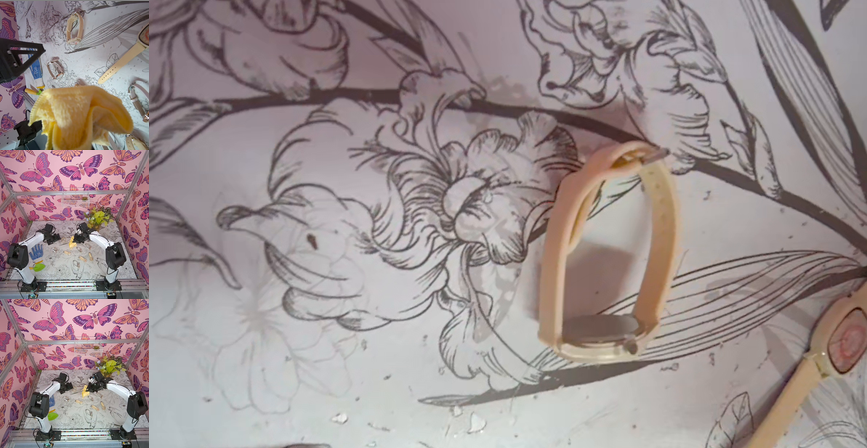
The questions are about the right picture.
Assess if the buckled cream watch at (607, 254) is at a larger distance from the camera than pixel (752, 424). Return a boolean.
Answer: false
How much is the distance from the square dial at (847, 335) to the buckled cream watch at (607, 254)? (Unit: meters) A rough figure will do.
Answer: 0.14 m
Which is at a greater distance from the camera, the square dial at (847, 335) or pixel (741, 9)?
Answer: the square dial at (847, 335)
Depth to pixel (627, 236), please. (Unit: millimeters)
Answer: 186 mm
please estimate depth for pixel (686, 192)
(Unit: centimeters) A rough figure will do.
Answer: 19 cm
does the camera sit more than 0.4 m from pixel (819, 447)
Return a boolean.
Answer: false
